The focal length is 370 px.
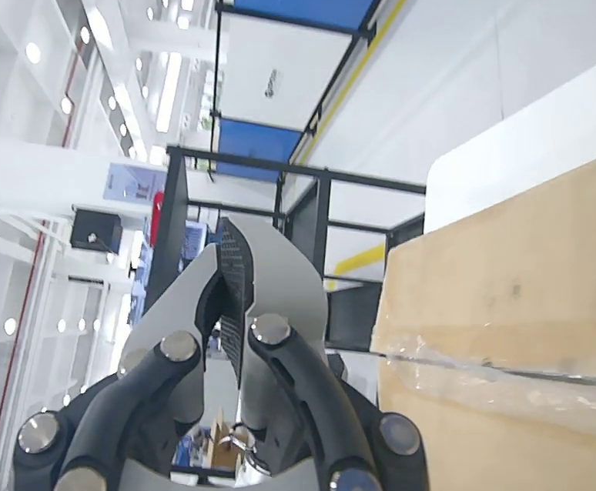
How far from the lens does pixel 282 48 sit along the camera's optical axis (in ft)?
9.402

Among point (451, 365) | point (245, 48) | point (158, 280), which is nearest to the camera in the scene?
point (451, 365)

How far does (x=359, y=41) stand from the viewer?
9.567 ft

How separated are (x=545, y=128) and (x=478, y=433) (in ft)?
1.209

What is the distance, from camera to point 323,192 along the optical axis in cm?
85.8

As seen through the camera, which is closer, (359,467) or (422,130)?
(359,467)

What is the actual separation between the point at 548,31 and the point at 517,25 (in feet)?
0.576

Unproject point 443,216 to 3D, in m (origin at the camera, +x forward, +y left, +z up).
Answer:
(0.663, -0.236, 0.042)

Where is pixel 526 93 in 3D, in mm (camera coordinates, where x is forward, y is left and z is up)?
(1348, -775, 510)

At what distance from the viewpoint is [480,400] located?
0.931ft

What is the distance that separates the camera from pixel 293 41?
2.806 metres

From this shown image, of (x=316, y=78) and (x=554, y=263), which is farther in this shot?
(x=316, y=78)

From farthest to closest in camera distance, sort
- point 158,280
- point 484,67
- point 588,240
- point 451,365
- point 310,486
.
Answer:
point 484,67 > point 158,280 > point 451,365 > point 588,240 > point 310,486

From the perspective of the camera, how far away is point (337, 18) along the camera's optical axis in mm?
2630

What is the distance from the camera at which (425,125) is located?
1964 mm

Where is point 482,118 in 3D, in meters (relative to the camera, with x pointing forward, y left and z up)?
(1.554, -0.720, 0.490)

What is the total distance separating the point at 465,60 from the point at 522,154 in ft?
4.719

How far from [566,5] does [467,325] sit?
1404mm

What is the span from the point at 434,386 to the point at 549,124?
0.344 metres

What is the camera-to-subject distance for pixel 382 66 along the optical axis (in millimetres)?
2563

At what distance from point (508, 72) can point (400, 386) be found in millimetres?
1468

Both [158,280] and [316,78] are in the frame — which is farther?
[316,78]

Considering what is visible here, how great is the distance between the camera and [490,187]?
0.560 metres
